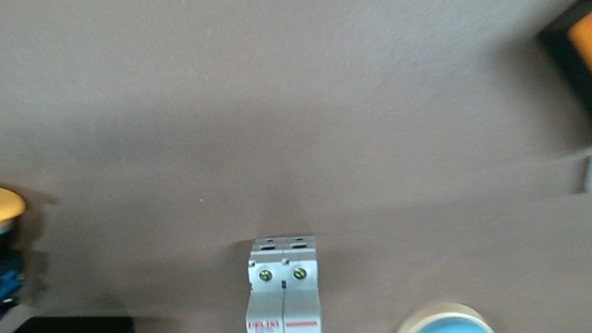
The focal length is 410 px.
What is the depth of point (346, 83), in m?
0.229
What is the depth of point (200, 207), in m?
0.248
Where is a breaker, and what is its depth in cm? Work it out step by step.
Location: (284, 317)
Endpoints: (245, 321), (320, 316)
Size in the image = sqrt((320 - 245)^2 + (321 - 316)^2) = 75 px
Actual size: about 3.5 cm
Depth = focal length * actual size / size in the image = 410 * 3.5 / 75 = 19.1 cm
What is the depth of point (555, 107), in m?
0.232
